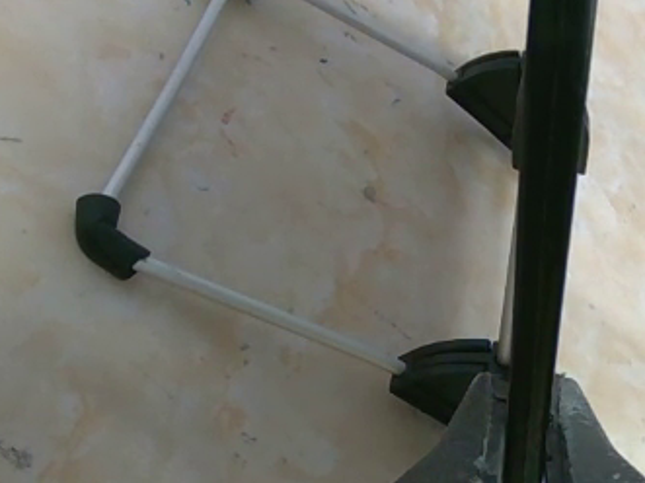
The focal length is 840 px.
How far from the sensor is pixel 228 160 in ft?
0.965

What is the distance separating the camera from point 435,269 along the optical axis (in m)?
0.315

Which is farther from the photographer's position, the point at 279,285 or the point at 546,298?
the point at 279,285

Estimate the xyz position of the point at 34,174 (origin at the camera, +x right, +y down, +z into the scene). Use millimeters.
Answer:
(-76, -18, 256)

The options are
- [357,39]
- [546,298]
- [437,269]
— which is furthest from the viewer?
[357,39]

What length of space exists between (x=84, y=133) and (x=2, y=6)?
4.8cm

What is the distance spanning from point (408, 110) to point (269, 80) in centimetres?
6.3

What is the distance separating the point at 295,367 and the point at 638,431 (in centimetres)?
15.1

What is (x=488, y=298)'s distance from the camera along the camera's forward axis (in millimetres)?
320

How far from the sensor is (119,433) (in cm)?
22.4

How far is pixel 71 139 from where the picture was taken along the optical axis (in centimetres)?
26.8

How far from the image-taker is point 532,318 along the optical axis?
100 millimetres

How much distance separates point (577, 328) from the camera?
336 millimetres

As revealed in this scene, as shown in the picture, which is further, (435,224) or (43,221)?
(435,224)

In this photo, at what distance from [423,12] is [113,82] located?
0.583 ft

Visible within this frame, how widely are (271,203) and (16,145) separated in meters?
0.075

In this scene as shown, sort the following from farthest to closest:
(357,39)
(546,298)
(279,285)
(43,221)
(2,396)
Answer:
(357,39)
(279,285)
(43,221)
(2,396)
(546,298)

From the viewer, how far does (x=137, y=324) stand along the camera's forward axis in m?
0.244

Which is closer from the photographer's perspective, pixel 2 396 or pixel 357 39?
pixel 2 396

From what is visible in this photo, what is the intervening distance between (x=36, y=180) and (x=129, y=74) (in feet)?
0.184

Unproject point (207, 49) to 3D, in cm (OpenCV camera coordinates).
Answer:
(-3.8, -6.8, 32.0)

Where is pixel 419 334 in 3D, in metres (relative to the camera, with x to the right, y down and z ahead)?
(0.034, 0.032, 0.293)

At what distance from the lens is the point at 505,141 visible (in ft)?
1.223
